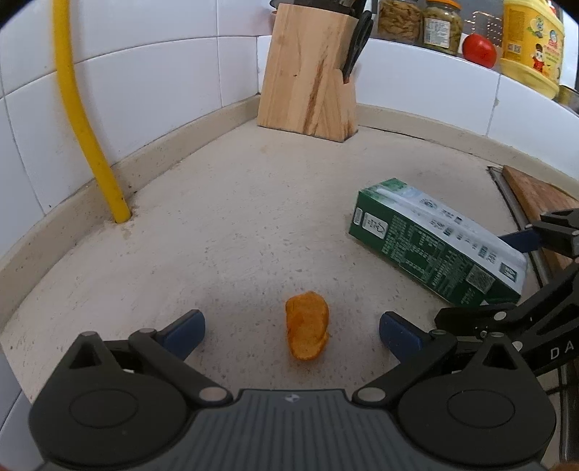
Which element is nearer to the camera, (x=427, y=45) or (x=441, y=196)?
(x=441, y=196)

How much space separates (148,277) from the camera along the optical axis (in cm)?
18.2

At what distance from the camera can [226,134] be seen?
1.320 feet

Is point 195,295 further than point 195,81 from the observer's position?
No

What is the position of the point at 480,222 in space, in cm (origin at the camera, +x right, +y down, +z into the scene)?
(20.2, -2.7, 23.6)

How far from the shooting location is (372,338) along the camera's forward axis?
14.8cm

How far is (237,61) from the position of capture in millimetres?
384

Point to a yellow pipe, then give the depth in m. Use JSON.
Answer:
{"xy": [84, 121], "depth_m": 0.173}

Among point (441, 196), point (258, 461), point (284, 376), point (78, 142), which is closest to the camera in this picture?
point (258, 461)

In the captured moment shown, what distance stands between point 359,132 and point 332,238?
0.284 meters

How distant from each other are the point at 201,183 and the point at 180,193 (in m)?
0.027

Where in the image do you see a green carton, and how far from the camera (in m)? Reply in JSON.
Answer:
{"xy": [438, 240], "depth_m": 0.148}

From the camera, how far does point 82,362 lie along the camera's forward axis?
6.5cm

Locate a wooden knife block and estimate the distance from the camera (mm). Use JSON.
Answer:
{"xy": [308, 73], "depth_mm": 325}

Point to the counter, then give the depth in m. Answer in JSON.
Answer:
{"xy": [235, 202], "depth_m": 0.253}

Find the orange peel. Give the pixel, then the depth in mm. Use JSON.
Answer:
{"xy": [308, 330], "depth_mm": 138}

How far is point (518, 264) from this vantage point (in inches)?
5.06

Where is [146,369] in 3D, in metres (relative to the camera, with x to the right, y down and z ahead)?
(-0.048, 0.041, 0.074)

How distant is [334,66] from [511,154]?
0.354 meters

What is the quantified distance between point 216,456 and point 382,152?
1.274ft

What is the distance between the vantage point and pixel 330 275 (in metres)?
0.185

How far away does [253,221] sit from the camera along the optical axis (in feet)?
0.758

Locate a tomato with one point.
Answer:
(479,50)
